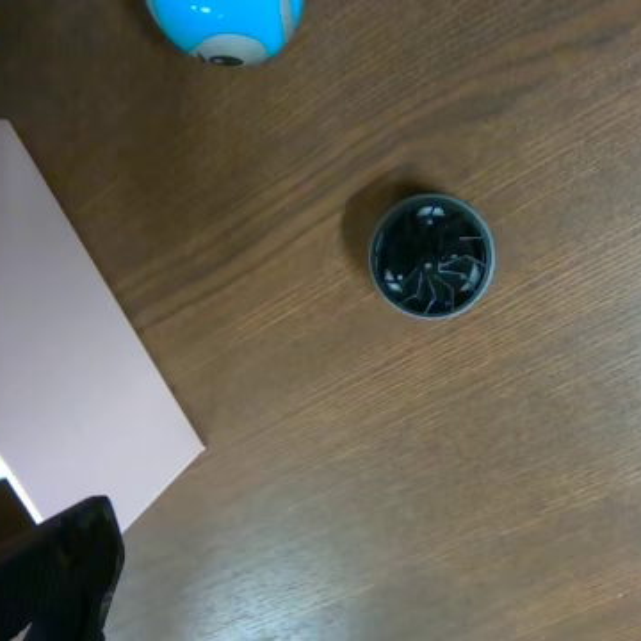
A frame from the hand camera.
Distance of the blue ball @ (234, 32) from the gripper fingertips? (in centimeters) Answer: 18.4
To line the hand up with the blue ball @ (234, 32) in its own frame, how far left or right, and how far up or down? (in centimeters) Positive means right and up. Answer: -5.9, 7.9
